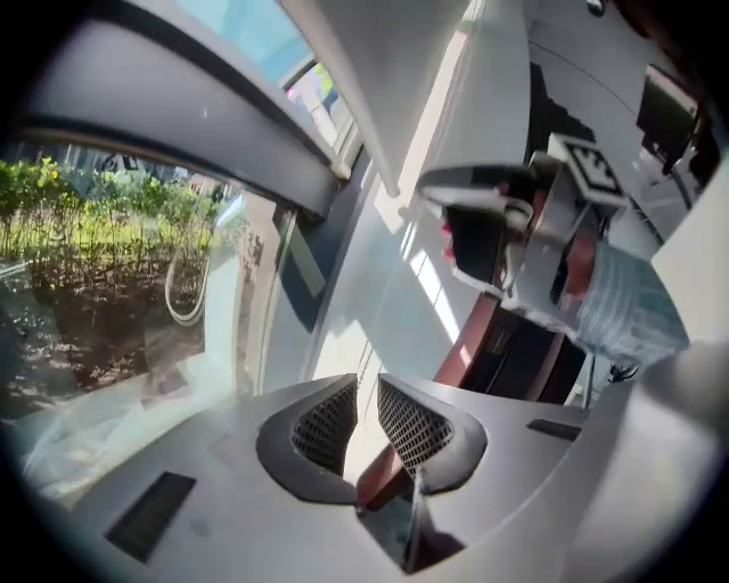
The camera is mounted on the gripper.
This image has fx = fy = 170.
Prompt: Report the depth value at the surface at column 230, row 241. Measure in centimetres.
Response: Roughly 40.2 cm

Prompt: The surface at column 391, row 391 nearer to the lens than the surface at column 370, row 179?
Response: Yes

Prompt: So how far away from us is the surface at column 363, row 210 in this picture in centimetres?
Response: Roughly 29.7 cm

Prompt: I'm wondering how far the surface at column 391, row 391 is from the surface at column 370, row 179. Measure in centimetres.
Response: Roughly 31.3 cm

